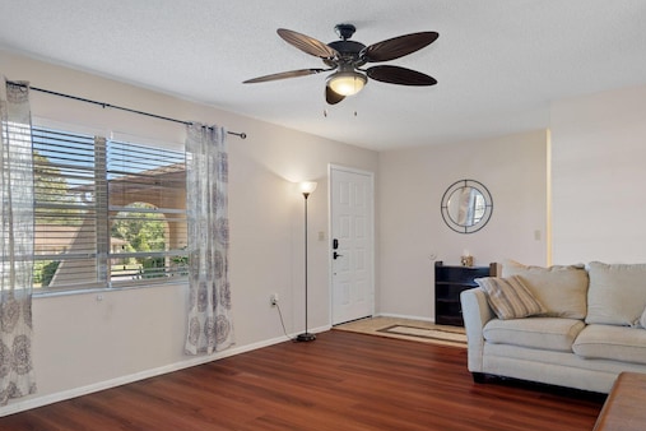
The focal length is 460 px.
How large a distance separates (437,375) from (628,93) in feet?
9.83

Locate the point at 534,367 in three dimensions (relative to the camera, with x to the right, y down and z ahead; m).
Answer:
(1.59, 1.15, 3.35)

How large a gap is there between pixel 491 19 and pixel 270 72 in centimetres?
170

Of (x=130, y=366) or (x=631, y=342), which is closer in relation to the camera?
(x=631, y=342)

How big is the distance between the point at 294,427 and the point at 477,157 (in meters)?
4.44

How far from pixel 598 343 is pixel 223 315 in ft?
10.6

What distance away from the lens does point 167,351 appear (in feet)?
13.9

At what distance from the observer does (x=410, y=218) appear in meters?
6.67

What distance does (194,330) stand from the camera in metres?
4.35

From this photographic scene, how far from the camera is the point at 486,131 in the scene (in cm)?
564

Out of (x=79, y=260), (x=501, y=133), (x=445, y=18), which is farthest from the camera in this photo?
(x=501, y=133)

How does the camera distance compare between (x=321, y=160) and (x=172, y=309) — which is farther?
(x=321, y=160)

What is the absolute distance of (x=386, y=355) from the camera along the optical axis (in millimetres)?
4536

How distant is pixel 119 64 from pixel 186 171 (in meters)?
1.11

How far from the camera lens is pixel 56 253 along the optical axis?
361 centimetres

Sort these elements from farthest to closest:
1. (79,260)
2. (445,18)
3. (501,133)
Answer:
(501,133), (79,260), (445,18)

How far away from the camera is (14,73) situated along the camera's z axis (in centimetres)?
344

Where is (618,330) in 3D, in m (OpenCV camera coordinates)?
(2.11, 0.82, 3.14)

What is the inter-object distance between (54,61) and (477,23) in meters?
3.01

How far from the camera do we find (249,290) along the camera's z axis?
4.94 m

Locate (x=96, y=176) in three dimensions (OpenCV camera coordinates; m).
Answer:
(-1.80, -0.31, 3.87)

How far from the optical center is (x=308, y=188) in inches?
213
